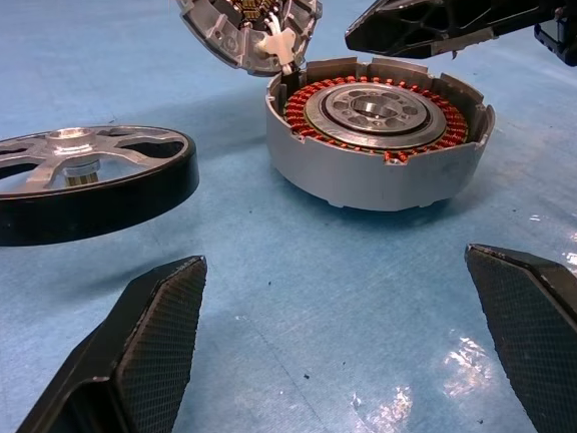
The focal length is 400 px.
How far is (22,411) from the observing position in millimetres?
100

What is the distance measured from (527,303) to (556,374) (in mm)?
14

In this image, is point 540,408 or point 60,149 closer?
point 540,408

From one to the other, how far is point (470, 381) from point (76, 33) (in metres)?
0.332

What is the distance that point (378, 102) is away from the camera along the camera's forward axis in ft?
0.567

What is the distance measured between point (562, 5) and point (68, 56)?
0.276m

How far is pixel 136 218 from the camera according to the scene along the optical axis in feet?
0.390

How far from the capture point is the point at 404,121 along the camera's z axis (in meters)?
0.161

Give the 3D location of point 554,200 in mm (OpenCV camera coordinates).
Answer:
(121, -7, 174)

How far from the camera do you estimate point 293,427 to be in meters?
0.099

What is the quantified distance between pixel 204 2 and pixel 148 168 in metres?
0.072

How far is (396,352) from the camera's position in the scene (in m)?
0.115

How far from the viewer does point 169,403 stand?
0.259 ft

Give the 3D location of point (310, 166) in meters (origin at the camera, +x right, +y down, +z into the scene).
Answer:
(0.008, -0.018, 0.144)

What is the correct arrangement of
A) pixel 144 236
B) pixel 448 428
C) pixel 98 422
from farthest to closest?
pixel 144 236
pixel 448 428
pixel 98 422

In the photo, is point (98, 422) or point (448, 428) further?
point (448, 428)

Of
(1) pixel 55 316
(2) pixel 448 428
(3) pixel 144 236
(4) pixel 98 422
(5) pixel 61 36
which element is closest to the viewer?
(4) pixel 98 422

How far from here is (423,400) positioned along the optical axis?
106 mm

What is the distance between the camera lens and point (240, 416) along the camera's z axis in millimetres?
101

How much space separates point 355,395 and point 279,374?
0.069 feet

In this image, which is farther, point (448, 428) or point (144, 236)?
point (144, 236)

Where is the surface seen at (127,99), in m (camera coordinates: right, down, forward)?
(-0.091, -0.066, 0.223)
